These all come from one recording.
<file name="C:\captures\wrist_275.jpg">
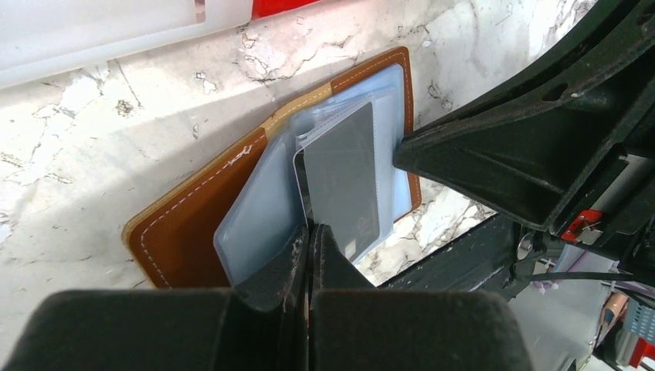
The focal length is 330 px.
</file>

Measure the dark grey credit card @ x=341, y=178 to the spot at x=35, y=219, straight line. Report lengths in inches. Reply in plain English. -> The spot at x=35, y=219 lies at a distance from the dark grey credit card @ x=341, y=178 of about 4.5 in.
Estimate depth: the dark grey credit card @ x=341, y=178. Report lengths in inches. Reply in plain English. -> In this image, the depth of the dark grey credit card @ x=341, y=178 is roughly 6.1 in.
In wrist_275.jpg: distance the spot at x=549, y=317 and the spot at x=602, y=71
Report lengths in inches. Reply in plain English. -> Measured in 3D, the distance from the spot at x=549, y=317 to the spot at x=602, y=71 is 19.5 in.
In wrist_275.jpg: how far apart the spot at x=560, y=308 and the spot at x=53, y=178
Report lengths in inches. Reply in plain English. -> The Euclidean distance from the spot at x=560, y=308 to the spot at x=53, y=178 measures 24.4 in.
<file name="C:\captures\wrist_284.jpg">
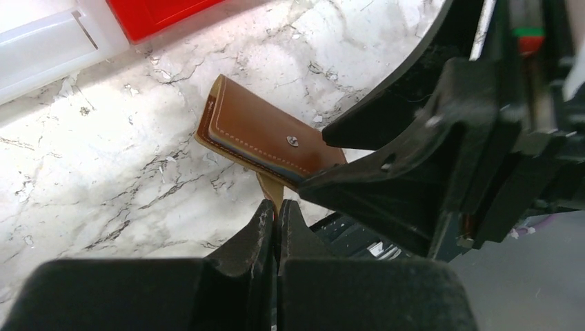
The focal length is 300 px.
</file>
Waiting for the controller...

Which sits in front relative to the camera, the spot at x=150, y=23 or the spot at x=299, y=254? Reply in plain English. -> Weighing the spot at x=150, y=23 against the spot at x=299, y=254 for camera distance, the nearer is the spot at x=299, y=254.
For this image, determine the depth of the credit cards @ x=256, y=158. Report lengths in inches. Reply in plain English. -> The credit cards @ x=256, y=158 have a depth from the camera of 6.5 in.
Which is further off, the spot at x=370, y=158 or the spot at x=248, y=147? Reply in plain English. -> Between the spot at x=370, y=158 and the spot at x=248, y=147, the greater distance from the camera belongs to the spot at x=248, y=147.
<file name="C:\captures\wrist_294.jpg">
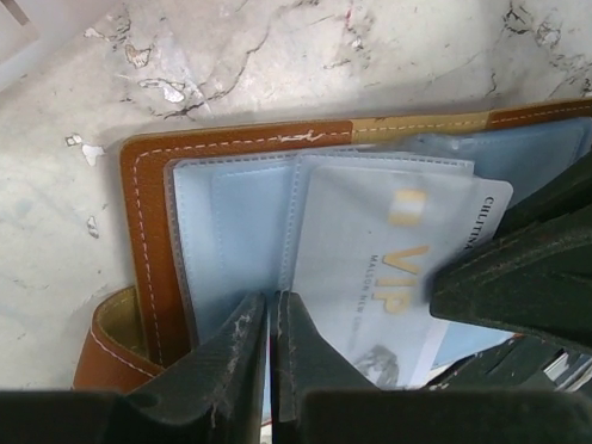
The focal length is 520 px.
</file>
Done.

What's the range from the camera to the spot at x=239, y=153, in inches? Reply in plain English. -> The camera depth at the spot at x=239, y=153 is 5.1 in.
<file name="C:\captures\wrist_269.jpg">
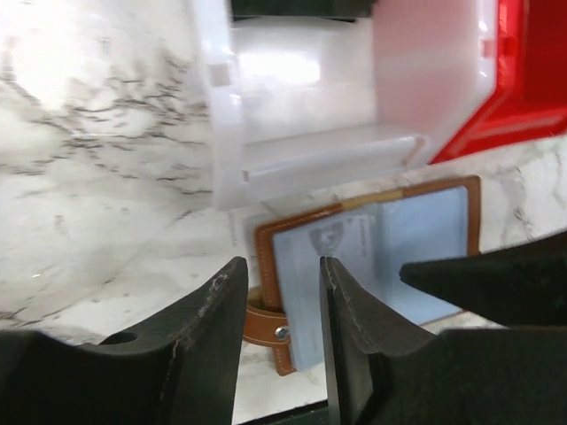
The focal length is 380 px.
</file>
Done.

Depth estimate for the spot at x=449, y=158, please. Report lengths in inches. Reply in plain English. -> Measured from the camera, the spot at x=449, y=158 is 8.4 in away.
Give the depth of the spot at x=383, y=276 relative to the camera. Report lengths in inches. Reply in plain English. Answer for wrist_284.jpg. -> The camera depth at the spot at x=383, y=276 is 1.3 in.
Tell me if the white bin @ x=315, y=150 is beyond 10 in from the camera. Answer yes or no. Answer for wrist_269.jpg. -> No
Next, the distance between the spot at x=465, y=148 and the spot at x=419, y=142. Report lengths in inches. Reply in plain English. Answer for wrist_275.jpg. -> A string stretched from the spot at x=465, y=148 to the spot at x=419, y=142 would measure 0.9 in.
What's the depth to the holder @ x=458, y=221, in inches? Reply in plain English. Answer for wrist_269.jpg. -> From where the picture was taken, the holder @ x=458, y=221 is about 10.4 in away.
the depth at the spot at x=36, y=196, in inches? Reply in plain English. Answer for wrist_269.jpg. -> The spot at x=36, y=196 is at a depth of 7.2 in.
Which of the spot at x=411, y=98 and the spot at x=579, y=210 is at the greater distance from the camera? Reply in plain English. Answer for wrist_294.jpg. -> Of the spot at x=411, y=98 and the spot at x=579, y=210, the one sitting further away is the spot at x=411, y=98.
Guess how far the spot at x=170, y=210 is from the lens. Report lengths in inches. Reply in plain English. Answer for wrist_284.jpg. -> The camera sees the spot at x=170, y=210 at a depth of 8.4 in.
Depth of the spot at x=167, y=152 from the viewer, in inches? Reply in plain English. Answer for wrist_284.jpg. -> In camera coordinates, the spot at x=167, y=152 has a depth of 8.1 in.
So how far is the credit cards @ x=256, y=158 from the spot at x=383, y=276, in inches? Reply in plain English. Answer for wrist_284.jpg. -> The vector from the credit cards @ x=256, y=158 to the spot at x=383, y=276 has a length of 5.4 in.
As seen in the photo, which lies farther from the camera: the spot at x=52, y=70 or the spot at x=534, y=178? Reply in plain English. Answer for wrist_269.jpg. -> As for the spot at x=52, y=70 and the spot at x=534, y=178, the farther away is the spot at x=534, y=178.
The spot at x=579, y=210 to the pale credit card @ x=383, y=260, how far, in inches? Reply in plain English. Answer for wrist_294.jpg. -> The straight-line distance between the spot at x=579, y=210 and the pale credit card @ x=383, y=260 is 2.1 in.
